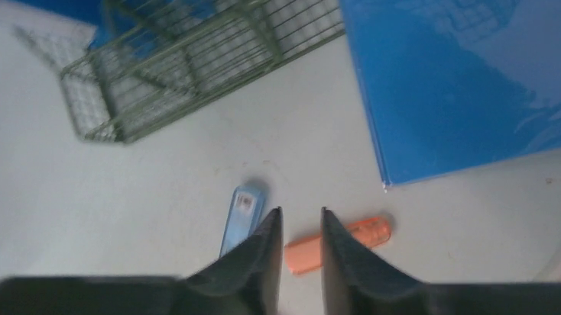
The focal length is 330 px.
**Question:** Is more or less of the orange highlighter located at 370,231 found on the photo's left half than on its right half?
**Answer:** Less.

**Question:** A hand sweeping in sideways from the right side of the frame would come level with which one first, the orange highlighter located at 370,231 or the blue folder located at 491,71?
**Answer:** The blue folder.

